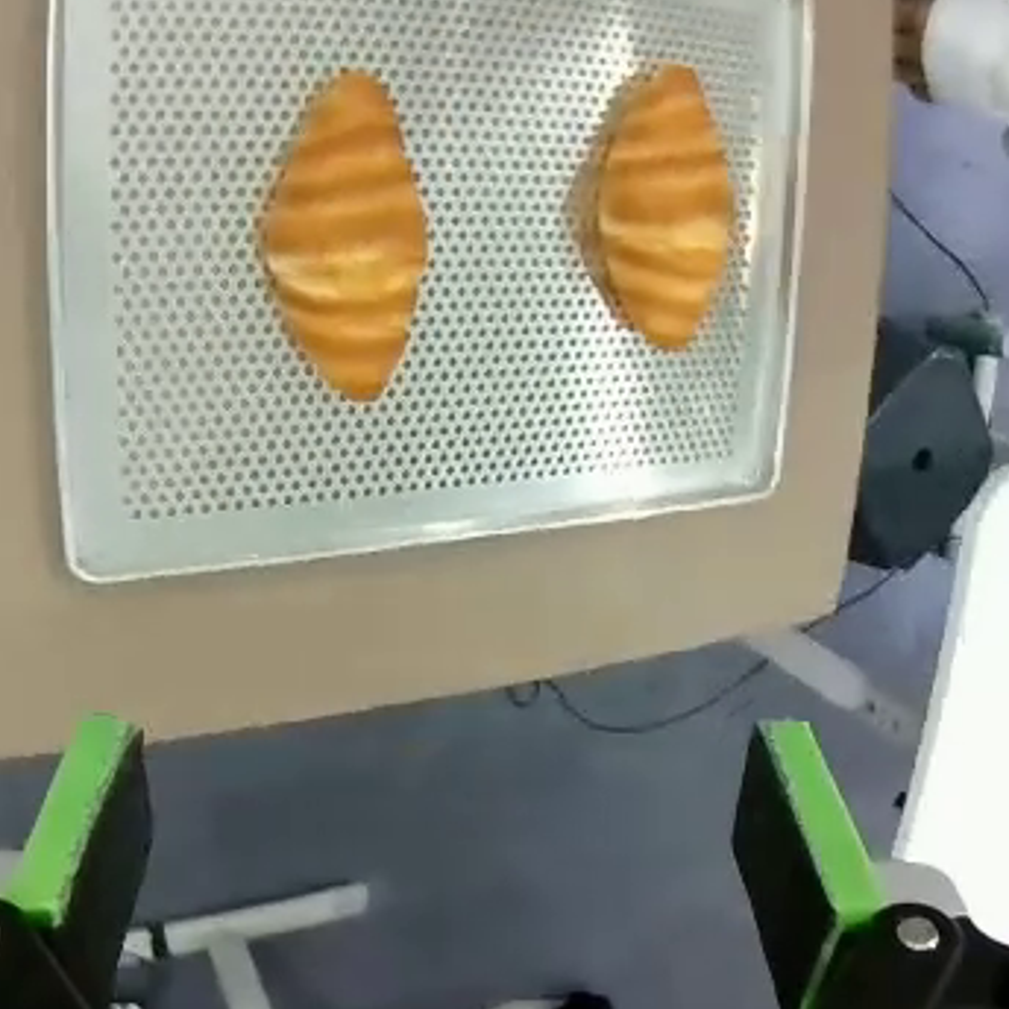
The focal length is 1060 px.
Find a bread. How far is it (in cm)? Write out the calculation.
Pixel: (344, 218)
Edge pixels: (311, 108), (382, 392)
Span in pixels = sqrt((382 - 311)^2 + (392 - 108)^2) = 293 px
Actual span: about 13.3 cm
Distance from the camera = focal length * actual span / span in pixels = 1060 * 13.3 / 293 = 48.1 cm
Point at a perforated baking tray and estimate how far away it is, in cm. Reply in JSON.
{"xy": [200, 13], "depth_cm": 43.9}
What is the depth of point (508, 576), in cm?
57.4
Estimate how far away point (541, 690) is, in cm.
174.0
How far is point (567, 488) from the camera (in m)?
0.572
